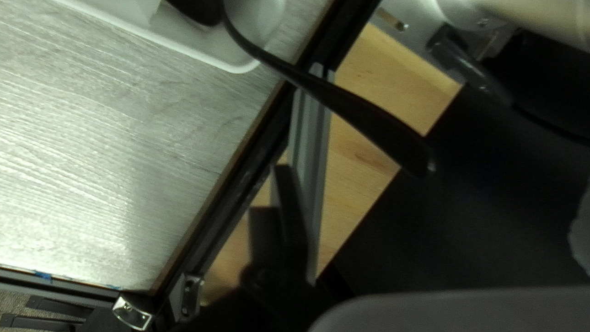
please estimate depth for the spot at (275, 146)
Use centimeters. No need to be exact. 37 cm
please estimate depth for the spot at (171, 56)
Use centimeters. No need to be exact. 32 cm
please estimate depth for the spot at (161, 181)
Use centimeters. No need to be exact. 36 cm
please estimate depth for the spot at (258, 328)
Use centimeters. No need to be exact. 10 cm
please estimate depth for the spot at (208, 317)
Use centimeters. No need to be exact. 10 cm
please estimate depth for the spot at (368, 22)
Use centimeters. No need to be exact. 37 cm
